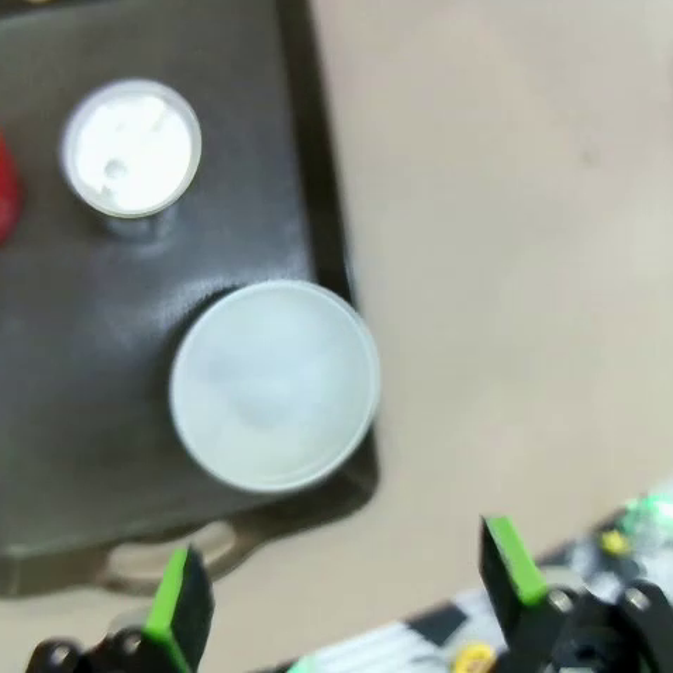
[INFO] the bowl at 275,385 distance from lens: 31.1 centimetres.
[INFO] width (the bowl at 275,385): 11.8 centimetres.
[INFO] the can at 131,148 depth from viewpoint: 17.2 centimetres.
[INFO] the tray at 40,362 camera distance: 27.1 centimetres.
